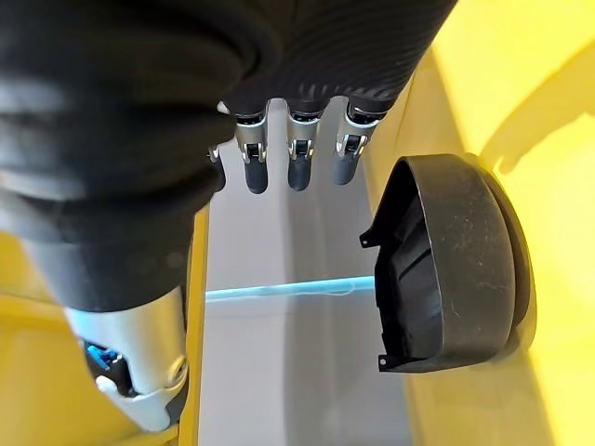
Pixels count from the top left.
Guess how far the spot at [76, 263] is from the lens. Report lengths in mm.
Roughly 61 mm
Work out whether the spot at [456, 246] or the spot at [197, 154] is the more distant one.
The spot at [456, 246]
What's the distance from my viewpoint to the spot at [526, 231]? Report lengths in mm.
Roughly 145 mm
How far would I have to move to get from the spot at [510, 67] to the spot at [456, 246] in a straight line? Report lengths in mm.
Roughly 96 mm
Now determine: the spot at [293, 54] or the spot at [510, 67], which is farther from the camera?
The spot at [510, 67]
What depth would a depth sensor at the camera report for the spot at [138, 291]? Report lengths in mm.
Roughly 70 mm
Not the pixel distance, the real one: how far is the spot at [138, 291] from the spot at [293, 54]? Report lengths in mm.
Roughly 67 mm
